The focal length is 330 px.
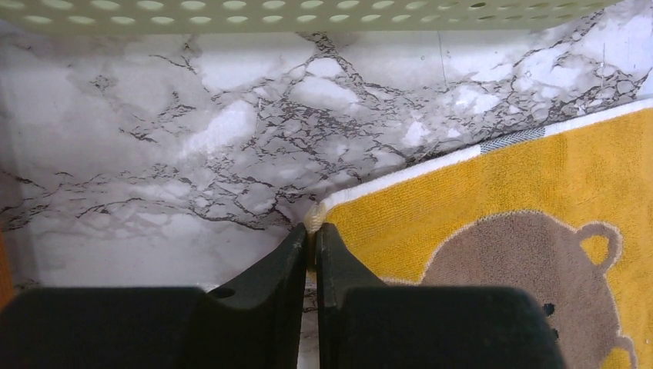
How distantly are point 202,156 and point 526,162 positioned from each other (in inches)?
7.20

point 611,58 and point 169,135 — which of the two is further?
point 611,58

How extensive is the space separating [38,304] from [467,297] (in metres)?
0.042

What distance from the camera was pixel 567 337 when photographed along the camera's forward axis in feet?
0.705

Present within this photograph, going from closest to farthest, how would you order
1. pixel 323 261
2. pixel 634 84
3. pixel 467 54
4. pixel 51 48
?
1. pixel 323 261
2. pixel 51 48
3. pixel 467 54
4. pixel 634 84

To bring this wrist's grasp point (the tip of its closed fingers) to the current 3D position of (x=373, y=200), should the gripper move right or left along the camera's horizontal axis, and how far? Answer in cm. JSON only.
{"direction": "right", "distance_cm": 3.1}

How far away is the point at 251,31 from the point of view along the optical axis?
0.160m

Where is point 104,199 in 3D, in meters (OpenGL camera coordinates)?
(-0.108, -0.005, -0.159)

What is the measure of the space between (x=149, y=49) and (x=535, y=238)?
0.777ft

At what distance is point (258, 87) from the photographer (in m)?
0.167

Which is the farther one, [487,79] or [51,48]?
[487,79]

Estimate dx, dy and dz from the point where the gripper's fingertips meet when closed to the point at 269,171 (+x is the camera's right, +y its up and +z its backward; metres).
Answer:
(-0.024, 0.027, -0.024)

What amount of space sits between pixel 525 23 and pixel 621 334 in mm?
214

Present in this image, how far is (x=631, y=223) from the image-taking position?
0.711 feet

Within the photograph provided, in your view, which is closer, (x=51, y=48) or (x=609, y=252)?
(x=51, y=48)

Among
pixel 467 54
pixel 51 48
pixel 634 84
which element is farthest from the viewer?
pixel 634 84

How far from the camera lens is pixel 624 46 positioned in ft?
0.677

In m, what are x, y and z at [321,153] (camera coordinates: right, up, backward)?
(-0.004, 0.019, -0.177)

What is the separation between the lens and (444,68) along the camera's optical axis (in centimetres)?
18.5

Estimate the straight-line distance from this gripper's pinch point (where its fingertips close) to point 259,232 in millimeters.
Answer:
39

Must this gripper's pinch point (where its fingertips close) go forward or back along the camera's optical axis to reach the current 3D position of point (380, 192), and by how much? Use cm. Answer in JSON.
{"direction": "forward", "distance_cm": 3.0}

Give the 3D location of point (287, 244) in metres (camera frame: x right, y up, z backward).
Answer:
(-0.014, -0.019, -0.113)

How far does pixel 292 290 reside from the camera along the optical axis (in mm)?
88

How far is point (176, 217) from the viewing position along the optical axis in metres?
0.166

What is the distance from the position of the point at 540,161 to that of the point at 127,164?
8.94 inches

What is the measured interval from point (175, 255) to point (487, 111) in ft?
0.621

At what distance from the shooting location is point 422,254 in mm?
189
